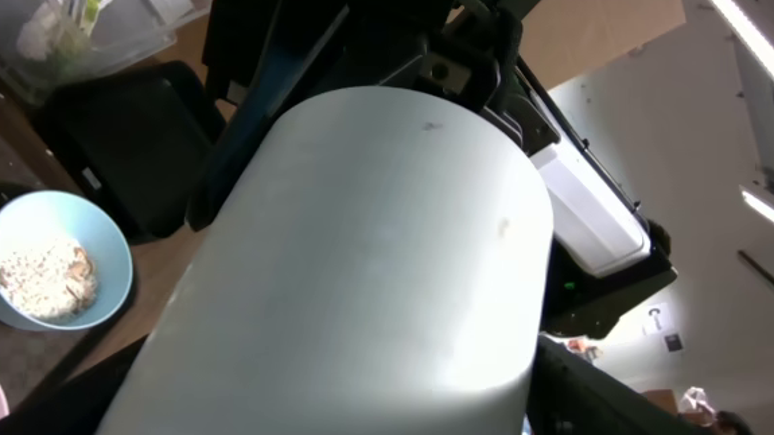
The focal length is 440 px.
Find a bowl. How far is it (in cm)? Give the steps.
Location: (45, 214)
Edge pixels: (51, 191), (51, 329)
Apparent size = 329 − 191 = 138 px
Real size ≈ 11.4 cm
Depth = focal length × real size ÷ apparent size = 440 × 11.4 ÷ 138 = 36.3 cm
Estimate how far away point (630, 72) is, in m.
3.226
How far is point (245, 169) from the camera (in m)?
0.095
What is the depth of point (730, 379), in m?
3.391
